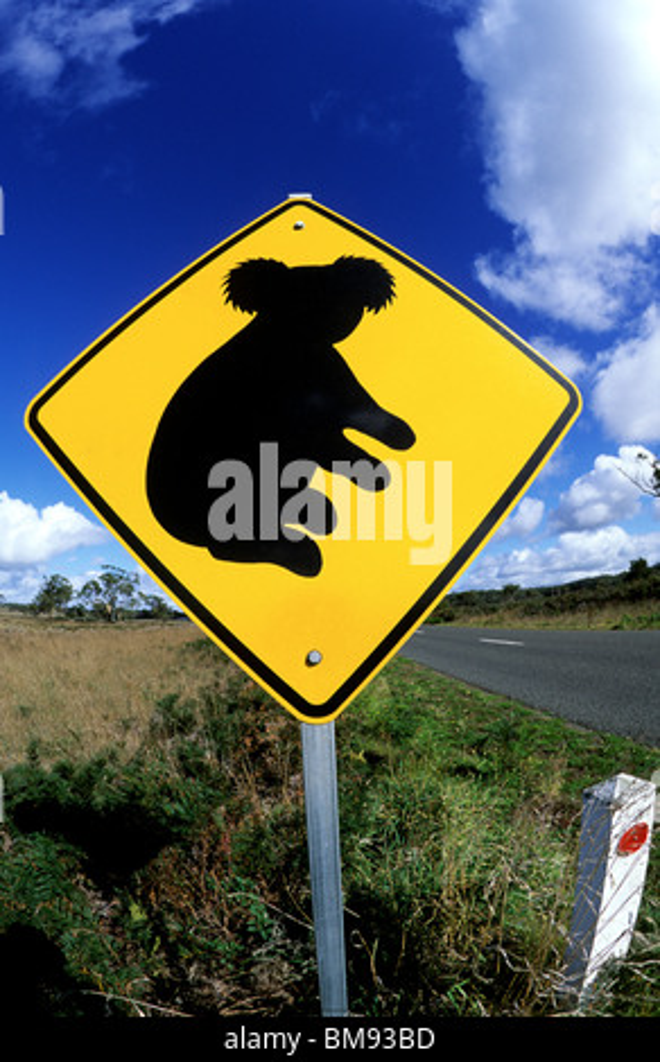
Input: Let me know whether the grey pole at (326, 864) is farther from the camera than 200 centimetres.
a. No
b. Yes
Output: a
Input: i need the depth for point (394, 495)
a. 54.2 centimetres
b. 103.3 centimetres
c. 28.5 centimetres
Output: b
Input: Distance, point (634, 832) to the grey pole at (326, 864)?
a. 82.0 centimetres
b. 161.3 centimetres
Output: a
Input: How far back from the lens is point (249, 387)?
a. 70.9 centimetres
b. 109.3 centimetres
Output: b
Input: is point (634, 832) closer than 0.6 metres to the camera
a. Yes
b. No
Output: b
